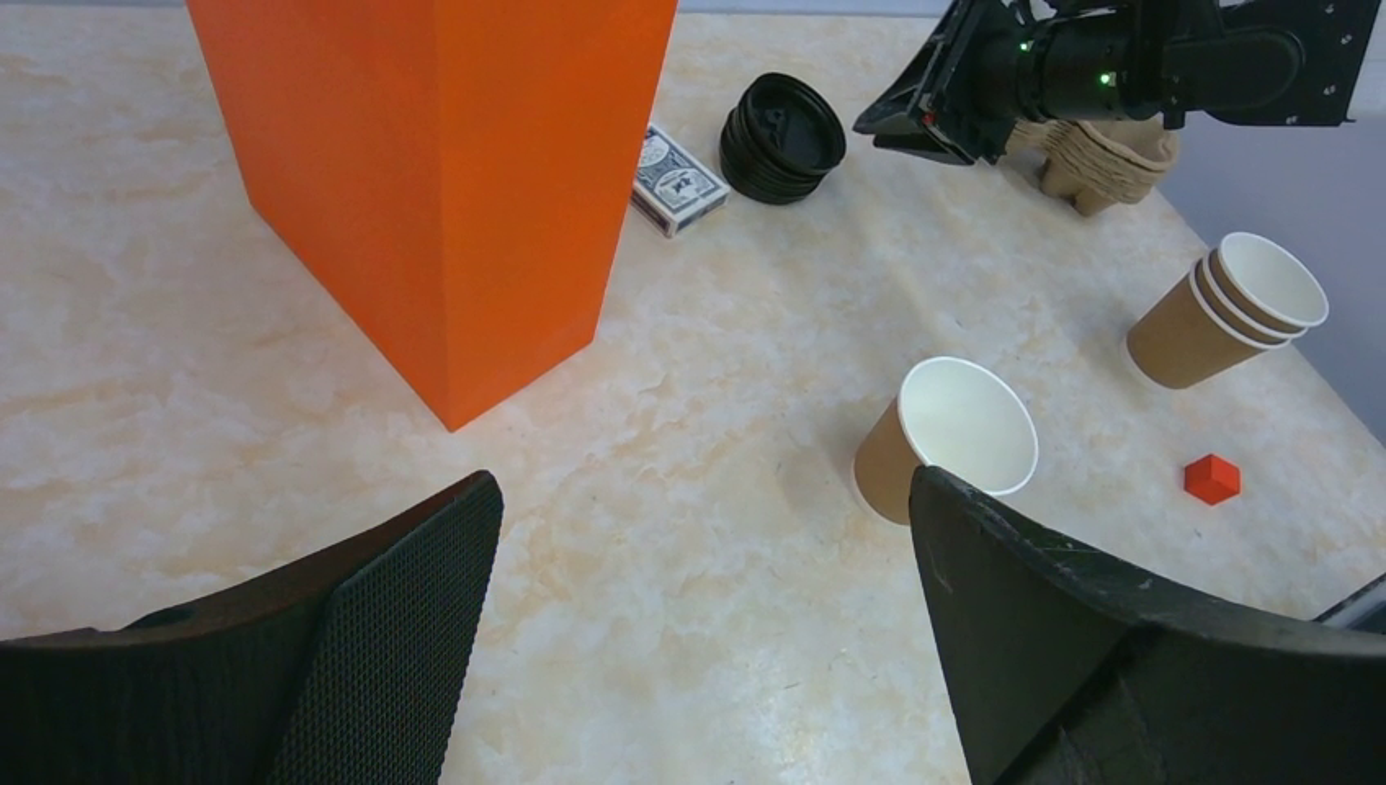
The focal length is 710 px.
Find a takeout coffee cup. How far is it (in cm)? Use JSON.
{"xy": [955, 424], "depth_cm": 44.3}
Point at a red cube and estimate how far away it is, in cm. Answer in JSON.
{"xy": [1210, 475], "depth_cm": 53.1}
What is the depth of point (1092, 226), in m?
0.697
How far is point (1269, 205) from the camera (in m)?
0.733
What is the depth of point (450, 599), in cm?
11.8
